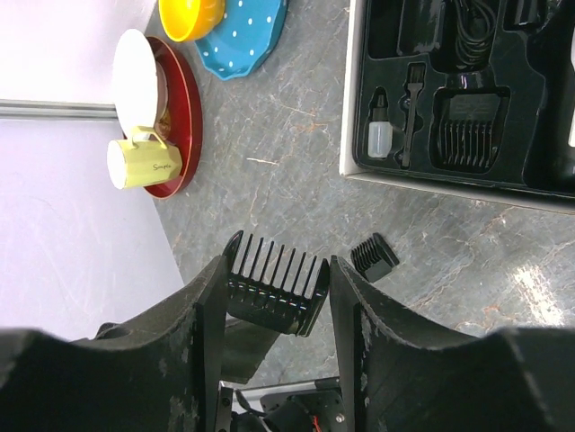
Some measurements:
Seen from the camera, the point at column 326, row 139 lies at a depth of 417 mm.
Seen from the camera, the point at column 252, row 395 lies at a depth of 615 mm.
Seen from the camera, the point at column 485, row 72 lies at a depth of 250 mm.
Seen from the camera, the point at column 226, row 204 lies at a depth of 586 mm.
